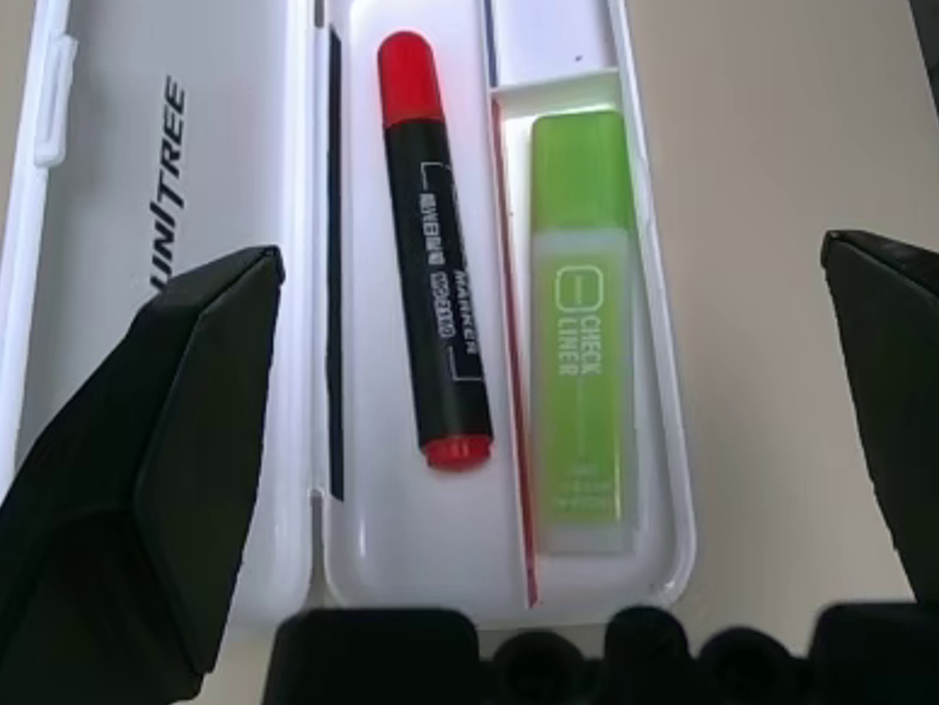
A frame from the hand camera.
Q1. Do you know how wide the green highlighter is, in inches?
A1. 0.9 inches

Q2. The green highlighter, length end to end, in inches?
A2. 4.3 inches

